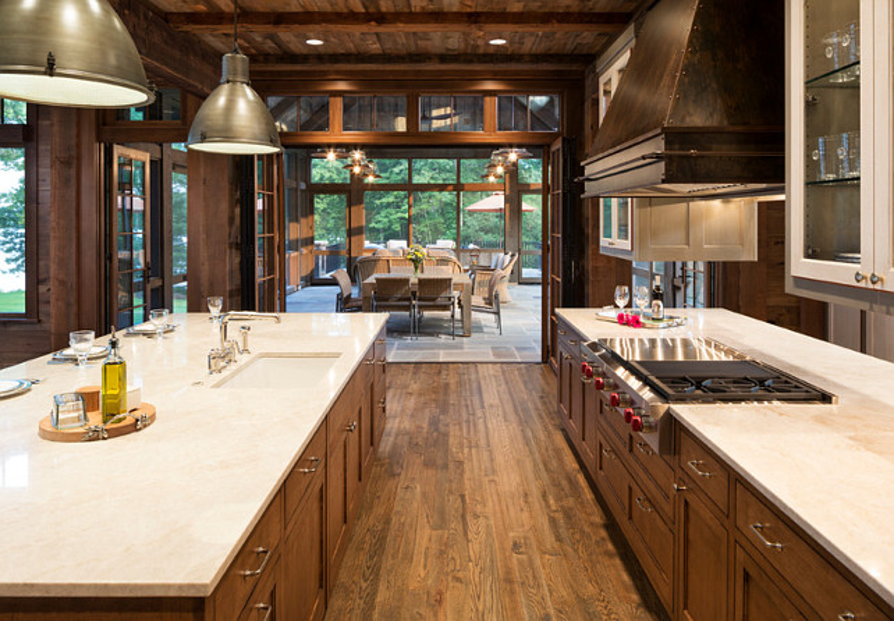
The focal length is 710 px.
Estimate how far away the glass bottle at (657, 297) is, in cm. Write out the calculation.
Edge pixels: (656, 274), (657, 319)
Actual span ~ 25.2 cm
Span in the image = sqrt((657 - 656)**2 + (319 - 274)**2) = 45 px
Distance = focal length * actual span / span in the image = 710 * 25.2 / 45 = 397.6 cm
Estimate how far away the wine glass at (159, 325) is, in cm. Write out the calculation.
Edge pixels: (159, 308), (159, 338)
Actual span ~ 15.1 cm
Span in the image = 338 - 308 = 30 px
Distance = focal length * actual span / span in the image = 710 * 15.1 / 30 = 357.4 cm
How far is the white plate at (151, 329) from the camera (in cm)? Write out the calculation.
Edge pixels: (125, 329), (175, 329)
Actual span ~ 25.4 cm
Span in the image = 175 - 125 = 50 px
Distance = focal length * actual span / span in the image = 710 * 25.4 / 50 = 360.7 cm
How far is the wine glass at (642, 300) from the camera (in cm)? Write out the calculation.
Edge pixels: (641, 285), (641, 316)
Actual span ~ 17.8 cm
Span in the image = 316 - 285 = 31 px
Distance = focal length * actual span / span in the image = 710 * 17.8 / 31 = 407.7 cm
